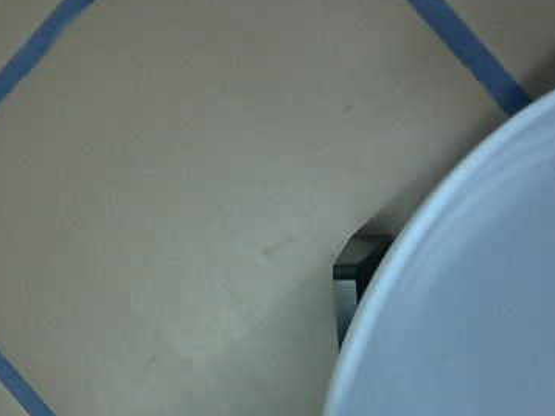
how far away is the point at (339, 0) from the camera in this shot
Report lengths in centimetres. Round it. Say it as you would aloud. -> twenty-eight centimetres
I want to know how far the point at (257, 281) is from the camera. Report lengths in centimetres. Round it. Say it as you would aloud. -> twenty-nine centimetres
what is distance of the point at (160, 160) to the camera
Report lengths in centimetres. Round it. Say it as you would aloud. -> thirty centimetres
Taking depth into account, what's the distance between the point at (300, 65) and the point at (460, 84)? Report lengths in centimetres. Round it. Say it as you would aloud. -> six centimetres
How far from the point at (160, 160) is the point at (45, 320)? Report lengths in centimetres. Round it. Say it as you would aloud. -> nine centimetres
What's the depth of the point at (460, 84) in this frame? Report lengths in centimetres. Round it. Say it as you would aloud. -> twenty-seven centimetres
